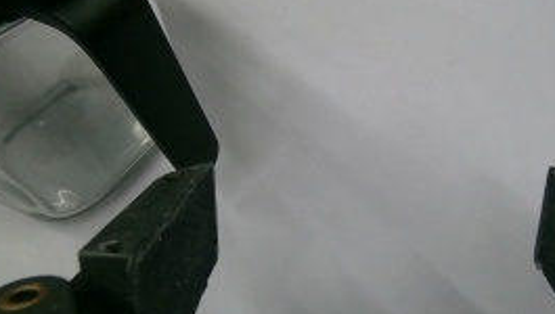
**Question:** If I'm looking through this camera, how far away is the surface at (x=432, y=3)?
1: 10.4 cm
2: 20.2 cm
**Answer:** 2

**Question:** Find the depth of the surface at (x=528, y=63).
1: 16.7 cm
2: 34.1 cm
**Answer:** 1

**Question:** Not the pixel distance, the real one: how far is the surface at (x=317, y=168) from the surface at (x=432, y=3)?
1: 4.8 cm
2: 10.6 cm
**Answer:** 2

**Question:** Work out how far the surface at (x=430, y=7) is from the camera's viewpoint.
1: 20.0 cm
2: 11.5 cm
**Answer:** 1

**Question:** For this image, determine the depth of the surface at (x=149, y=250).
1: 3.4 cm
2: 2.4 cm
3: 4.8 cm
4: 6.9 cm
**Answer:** 4

